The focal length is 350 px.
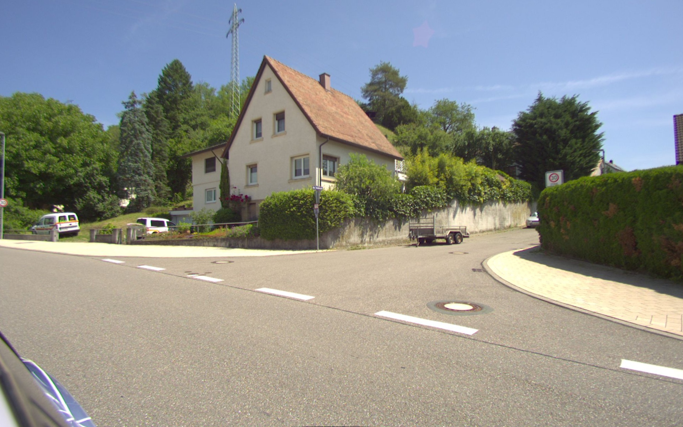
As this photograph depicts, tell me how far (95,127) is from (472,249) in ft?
139

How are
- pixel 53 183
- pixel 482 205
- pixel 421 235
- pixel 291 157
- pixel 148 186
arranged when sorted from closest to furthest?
pixel 421 235
pixel 291 157
pixel 482 205
pixel 53 183
pixel 148 186

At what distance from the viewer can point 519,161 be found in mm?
35741

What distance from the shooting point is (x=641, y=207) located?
26.3 ft

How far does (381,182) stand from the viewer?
1865cm

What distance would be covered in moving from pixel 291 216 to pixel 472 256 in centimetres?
799

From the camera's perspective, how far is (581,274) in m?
8.28

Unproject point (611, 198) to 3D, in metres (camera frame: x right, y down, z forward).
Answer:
(6.87, -0.35, 8.85)

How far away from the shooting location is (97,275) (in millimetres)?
9636

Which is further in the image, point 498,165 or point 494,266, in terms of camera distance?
point 498,165

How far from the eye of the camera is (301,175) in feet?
65.6

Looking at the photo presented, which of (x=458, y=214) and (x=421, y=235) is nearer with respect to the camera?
(x=421, y=235)

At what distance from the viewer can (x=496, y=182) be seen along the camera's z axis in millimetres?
27241

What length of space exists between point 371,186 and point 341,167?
2144 millimetres

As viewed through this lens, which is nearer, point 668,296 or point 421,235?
point 668,296

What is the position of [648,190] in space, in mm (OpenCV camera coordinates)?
(6849, -471, 7789)

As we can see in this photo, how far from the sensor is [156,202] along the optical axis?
39246mm

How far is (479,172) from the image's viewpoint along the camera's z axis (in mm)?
25023

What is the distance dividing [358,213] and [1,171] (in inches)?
1371

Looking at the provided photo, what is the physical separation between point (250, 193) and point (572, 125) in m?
29.2

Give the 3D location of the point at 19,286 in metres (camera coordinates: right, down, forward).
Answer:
(-7.14, 1.62, 8.00)

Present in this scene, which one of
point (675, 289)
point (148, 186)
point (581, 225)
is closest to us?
point (675, 289)

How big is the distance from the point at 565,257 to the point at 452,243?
7.42 meters
